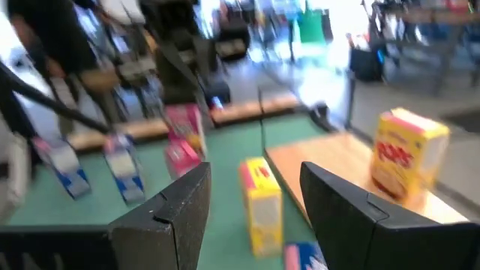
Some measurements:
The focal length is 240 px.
The direction the blue box at (57, 154) must move sideways to be horizontally centred in the image is right.
The answer for where the yellow box at (260, 187) is vertically in the image relative to the pink Raisin Bran cereal box at (184, 115) is down.
the pink Raisin Bran cereal box at (184, 115) is the destination; in depth from the camera, the yellow box at (260, 187) goes farther
toward the yellow box at (260, 187), the camera-relative depth direction for the blue box at (57, 154): closer
